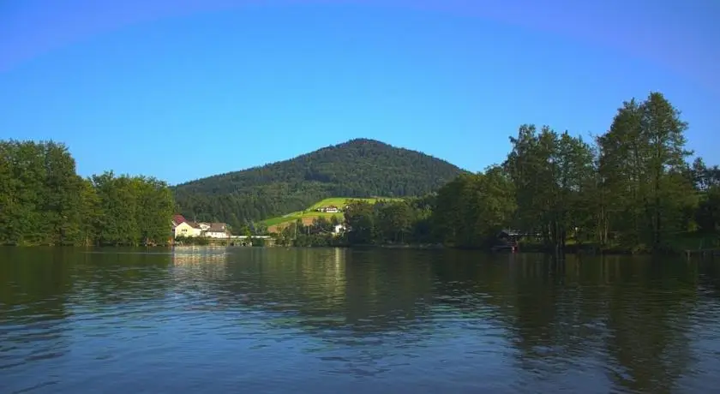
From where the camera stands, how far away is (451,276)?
40.4 metres

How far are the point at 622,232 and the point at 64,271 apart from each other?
64.8 m

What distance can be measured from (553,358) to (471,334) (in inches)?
139

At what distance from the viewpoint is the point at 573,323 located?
19203 millimetres

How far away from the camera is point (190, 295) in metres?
27.3

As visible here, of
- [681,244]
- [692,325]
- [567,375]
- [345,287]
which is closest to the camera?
[567,375]

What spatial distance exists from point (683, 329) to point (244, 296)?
18040 mm

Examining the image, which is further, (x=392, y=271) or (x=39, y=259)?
(x=39, y=259)

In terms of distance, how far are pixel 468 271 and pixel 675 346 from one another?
1187 inches

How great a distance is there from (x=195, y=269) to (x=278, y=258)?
26.9m

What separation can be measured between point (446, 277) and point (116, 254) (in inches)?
2014

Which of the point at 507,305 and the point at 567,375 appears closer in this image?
the point at 567,375

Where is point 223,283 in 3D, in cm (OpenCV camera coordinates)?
(-825, 520, 3403)

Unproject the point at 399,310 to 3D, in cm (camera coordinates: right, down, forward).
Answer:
(158, 450, 2234)

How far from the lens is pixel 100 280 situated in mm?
33844

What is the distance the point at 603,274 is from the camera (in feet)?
134

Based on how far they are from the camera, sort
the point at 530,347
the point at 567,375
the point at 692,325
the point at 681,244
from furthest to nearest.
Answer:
the point at 681,244 > the point at 692,325 > the point at 530,347 > the point at 567,375

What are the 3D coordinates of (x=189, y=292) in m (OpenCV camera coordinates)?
(-8.63, 4.82, 28.45)

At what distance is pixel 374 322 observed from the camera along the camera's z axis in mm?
19422

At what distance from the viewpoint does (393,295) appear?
27953 millimetres

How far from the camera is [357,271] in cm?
4681

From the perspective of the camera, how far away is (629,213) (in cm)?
7262

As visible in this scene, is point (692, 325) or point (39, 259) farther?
point (39, 259)
